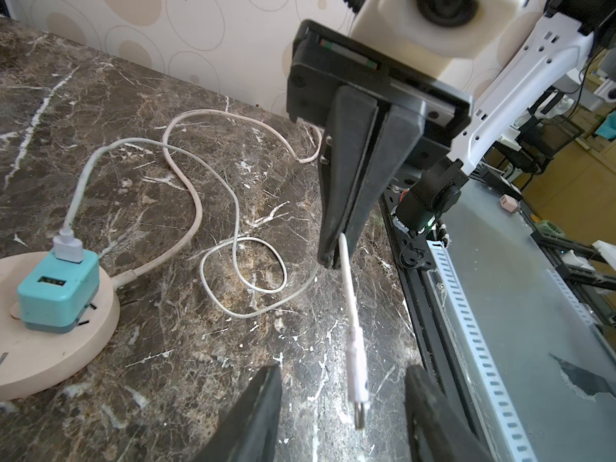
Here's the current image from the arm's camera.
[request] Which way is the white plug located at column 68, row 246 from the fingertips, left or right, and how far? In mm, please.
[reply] 182 mm left
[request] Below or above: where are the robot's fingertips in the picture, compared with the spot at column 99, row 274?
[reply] below
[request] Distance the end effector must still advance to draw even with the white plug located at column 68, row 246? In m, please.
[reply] 0.087 m
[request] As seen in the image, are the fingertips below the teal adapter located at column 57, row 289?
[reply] yep
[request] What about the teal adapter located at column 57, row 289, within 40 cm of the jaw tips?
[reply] yep
